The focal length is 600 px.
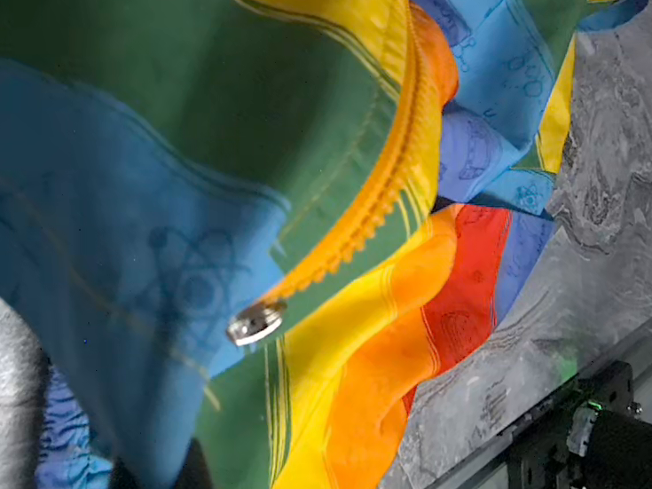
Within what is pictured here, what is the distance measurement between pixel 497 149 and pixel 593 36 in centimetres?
28.2

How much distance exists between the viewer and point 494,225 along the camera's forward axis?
367mm

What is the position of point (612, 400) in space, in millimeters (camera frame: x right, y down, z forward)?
(215, 108, 579)

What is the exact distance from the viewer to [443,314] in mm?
337

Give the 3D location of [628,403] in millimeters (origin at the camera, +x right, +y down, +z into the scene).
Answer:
(239, 115, 613)

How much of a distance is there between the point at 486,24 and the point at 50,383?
26.3 centimetres

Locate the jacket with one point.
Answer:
(161, 17)

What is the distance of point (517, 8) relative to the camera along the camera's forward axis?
32.9 cm

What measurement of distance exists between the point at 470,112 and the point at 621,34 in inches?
13.49

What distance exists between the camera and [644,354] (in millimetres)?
667

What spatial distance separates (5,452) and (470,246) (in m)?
0.248

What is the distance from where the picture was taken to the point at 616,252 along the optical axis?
1.982ft

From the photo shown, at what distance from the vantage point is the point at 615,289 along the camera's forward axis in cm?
60.5

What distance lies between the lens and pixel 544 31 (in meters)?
0.340

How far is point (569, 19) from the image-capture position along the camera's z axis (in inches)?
13.73

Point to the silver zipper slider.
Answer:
(256, 320)
